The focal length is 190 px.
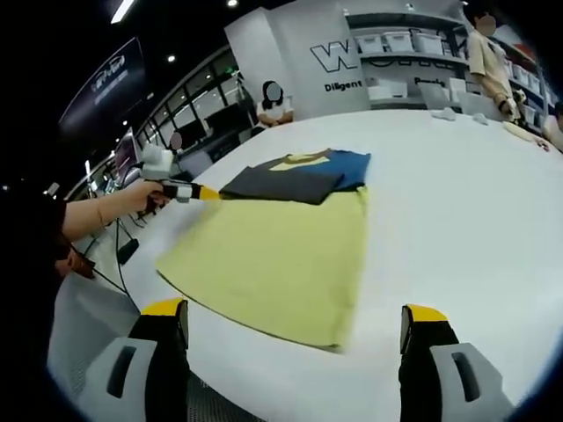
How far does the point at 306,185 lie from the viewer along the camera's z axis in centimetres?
34.5

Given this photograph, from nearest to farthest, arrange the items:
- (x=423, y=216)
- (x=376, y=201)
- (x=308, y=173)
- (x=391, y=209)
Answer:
(x=423, y=216) → (x=391, y=209) → (x=376, y=201) → (x=308, y=173)

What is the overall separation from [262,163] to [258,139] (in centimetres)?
48.4

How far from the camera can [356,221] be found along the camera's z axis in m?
0.24

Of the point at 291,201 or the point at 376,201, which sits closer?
the point at 376,201

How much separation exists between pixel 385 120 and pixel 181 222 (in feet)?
2.65

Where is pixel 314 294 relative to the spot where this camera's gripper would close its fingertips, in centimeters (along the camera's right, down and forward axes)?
(1.2, 2.0, 4.8)

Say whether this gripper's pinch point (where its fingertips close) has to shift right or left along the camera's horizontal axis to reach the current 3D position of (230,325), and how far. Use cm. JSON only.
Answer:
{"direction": "left", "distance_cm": 7.8}

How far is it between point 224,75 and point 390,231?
402.8 cm

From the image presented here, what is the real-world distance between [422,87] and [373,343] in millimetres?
1941

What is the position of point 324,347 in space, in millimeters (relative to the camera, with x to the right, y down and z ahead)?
(28, 110, 131)

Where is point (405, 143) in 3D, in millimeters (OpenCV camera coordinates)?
(298, -201, 393)

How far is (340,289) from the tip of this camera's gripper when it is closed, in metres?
0.06

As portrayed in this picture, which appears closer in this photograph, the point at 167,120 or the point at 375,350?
the point at 375,350

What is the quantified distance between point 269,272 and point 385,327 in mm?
144

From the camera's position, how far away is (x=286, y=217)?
0.29 metres

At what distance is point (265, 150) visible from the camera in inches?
26.61

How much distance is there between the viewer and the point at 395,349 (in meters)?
0.11

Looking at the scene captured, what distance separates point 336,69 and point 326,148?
2.34 metres

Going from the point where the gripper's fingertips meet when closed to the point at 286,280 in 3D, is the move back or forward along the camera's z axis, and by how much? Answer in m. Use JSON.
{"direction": "forward", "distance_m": 0.072}

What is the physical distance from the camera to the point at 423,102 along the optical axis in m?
1.32

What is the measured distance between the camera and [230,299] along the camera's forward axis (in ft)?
0.65

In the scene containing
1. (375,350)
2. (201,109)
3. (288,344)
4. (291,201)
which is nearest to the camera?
(375,350)

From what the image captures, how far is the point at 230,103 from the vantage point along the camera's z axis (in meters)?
3.03

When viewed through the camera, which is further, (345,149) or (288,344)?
(345,149)

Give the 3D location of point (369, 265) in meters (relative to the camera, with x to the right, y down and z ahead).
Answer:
(0.083, 0.048, 0.182)

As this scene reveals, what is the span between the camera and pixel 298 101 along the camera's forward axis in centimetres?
229.8
